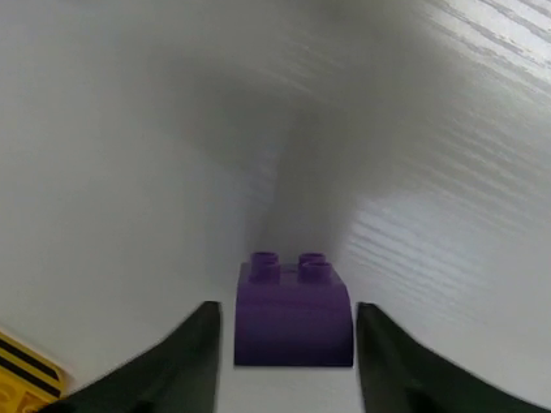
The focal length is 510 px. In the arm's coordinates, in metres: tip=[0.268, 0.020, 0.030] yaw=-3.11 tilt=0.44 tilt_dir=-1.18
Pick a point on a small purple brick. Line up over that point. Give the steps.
Small purple brick: pixel (292, 305)
Spot straight below the gripper: (287, 313)
Offset right in the image ~ 0.002 m
Offset up in the image ~ 0.007 m
Image right, in the arm's axes = (cos(yaw), sin(yaw)) = (cos(-3.11), sin(-3.11)) = (-1.000, -0.032)
Image up, in the arm's axes = (-sin(yaw), cos(yaw)) = (0.032, -1.000)
Move = offset right * image right + offset up * image up = 0.002 * (-1.000, -0.032) + 0.007 * (0.032, -1.000) = (-0.002, -0.007) m
New position = tip + move = (0.268, 0.020) + (-0.002, -0.007) = (0.266, 0.013) m
Length of the move = sqrt((-0.002)**2 + (-0.007)**2) = 0.007 m
Lined up before the move (within 0.02 m)? 0.007 < 0.02, so yes
